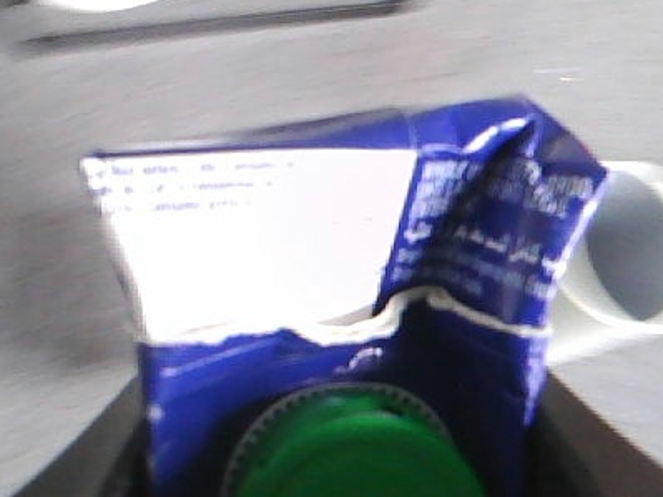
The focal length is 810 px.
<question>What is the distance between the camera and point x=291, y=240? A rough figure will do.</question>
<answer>Around 8 centimetres</answer>
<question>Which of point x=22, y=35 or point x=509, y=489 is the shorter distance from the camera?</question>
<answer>Point x=509, y=489</answer>
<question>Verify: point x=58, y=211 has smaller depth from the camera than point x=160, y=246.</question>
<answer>No</answer>
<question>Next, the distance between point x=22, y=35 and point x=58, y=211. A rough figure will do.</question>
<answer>Around 9 centimetres</answer>
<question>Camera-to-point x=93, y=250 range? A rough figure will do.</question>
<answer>Around 39 centimetres</answer>
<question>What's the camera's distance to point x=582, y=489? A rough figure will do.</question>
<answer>Around 8 centimetres</answer>
